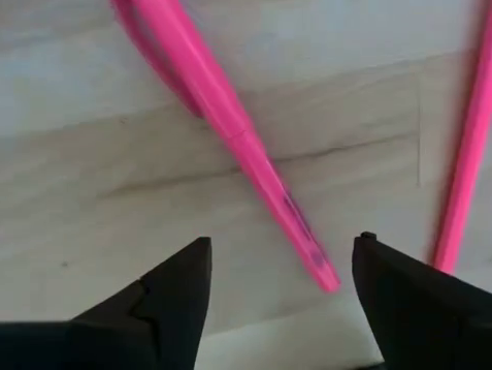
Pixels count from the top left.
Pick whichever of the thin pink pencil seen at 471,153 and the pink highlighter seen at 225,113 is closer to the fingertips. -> the pink highlighter
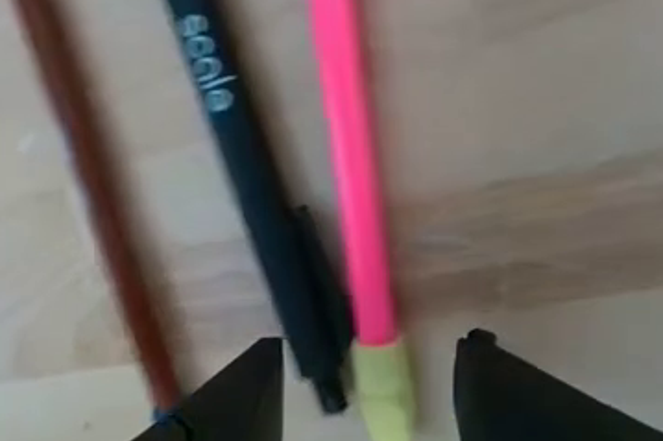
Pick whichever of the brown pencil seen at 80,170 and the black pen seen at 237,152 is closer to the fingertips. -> the black pen
